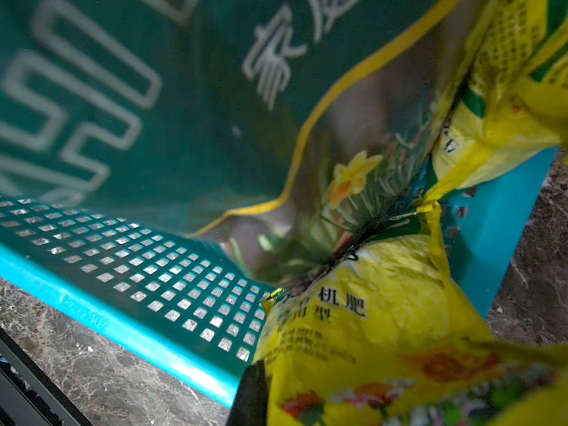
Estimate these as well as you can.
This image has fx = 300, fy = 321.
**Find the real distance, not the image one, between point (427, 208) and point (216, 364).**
0.119m

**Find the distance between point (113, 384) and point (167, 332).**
0.155m

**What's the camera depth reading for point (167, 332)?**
0.143m

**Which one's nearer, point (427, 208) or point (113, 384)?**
Point (427, 208)

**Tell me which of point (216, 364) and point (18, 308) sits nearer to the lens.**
Point (216, 364)

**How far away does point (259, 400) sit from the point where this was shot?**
0.074m

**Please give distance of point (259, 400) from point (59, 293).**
0.121m

